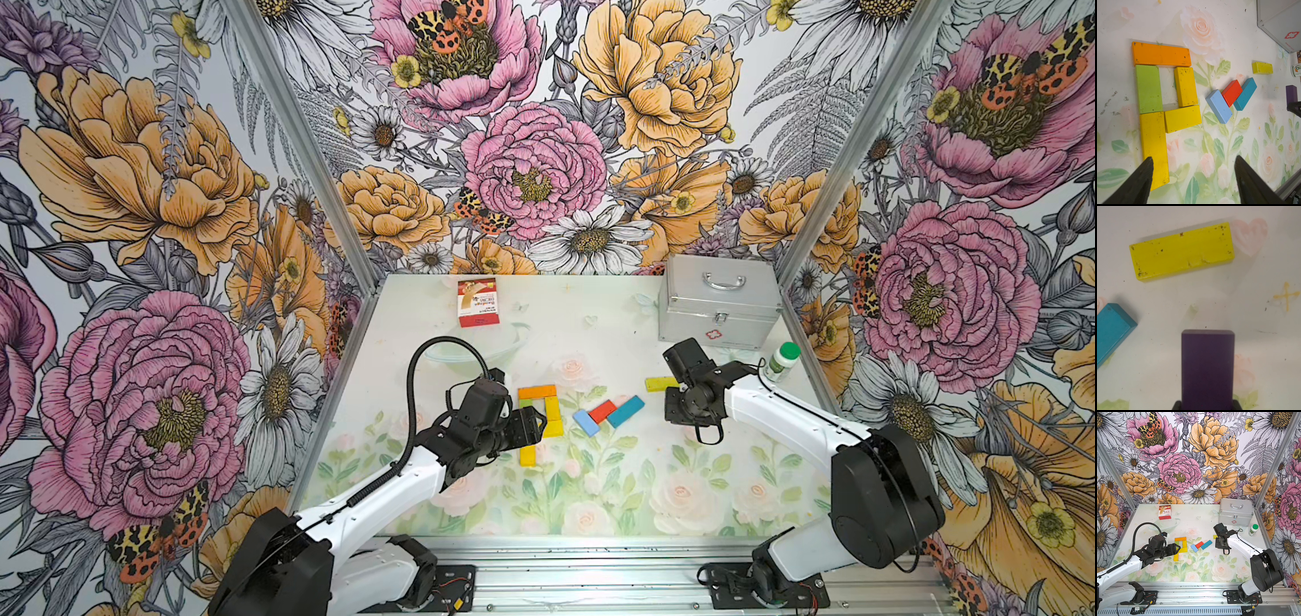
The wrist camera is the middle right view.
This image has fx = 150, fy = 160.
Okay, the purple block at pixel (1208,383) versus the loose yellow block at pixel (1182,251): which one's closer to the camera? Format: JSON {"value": "purple block"}
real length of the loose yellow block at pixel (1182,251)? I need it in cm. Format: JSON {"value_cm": 8.8}
